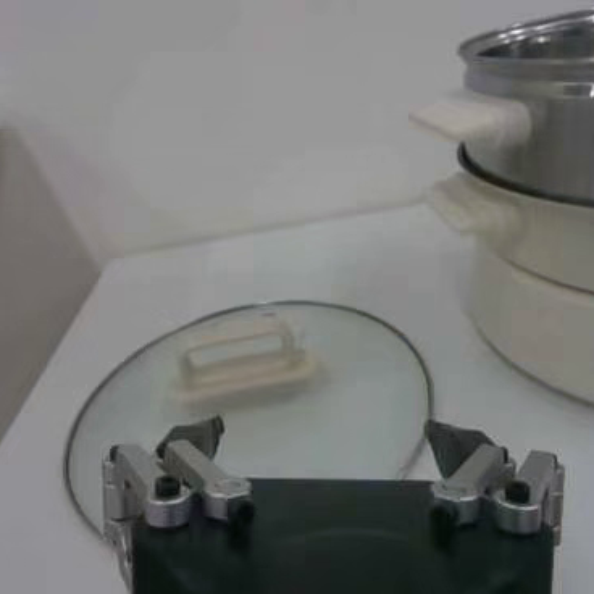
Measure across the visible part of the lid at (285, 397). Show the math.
Actual size ~ 28.1 cm
Edges: (70, 436), (427, 373)
Size in pixels = sqrt((427 - 70)**2 + (436 - 373)**2) = 363 px
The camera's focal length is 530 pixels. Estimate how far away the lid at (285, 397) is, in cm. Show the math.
Depth = focal length * actual size / size in pixels = 530 * 28.1 / 363 = 41.0 cm
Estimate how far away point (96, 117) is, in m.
0.64
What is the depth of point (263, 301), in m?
0.55
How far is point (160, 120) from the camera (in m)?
0.65
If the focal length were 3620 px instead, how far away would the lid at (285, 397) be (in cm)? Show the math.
Depth = focal length * actual size / size in pixels = 3620 * 28.1 / 363 = 280.2 cm
